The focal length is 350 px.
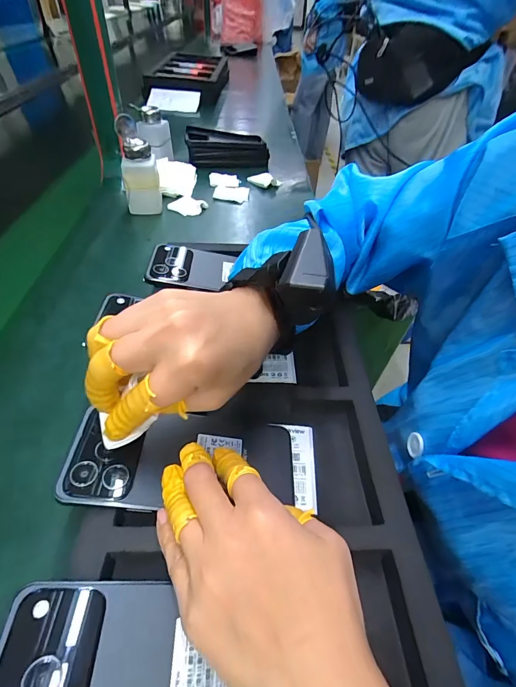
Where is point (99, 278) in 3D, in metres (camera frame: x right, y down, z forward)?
(-0.210, -0.086, 0.469)

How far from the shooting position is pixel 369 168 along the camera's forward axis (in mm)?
1004

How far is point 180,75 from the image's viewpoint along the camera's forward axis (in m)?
1.07

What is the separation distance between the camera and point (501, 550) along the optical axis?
201 millimetres

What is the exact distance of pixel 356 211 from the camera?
316 millimetres

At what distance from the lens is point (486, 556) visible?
0.683 feet

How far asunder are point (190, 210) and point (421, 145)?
25.89 inches

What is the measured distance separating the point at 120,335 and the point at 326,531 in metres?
0.16

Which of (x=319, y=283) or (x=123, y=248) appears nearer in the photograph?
(x=319, y=283)

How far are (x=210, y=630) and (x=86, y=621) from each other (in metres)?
0.07

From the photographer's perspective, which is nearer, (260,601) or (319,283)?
(260,601)

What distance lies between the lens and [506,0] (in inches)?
27.36

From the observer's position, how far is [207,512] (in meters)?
0.19

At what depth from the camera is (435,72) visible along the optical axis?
30.44 inches

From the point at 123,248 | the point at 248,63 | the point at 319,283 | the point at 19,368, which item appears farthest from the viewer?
the point at 248,63

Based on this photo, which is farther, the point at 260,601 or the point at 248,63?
the point at 248,63

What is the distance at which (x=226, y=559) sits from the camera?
176mm

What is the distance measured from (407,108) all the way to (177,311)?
0.92 meters

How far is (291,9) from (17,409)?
217.8 cm

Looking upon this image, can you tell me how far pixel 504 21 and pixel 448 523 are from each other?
99.3cm

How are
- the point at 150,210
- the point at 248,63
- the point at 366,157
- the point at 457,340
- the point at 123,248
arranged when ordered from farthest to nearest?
1. the point at 248,63
2. the point at 366,157
3. the point at 150,210
4. the point at 123,248
5. the point at 457,340

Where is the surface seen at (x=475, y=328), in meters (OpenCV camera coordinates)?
(0.161, -0.011, 0.260)

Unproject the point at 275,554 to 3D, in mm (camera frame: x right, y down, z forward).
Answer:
(9, 103, 172)
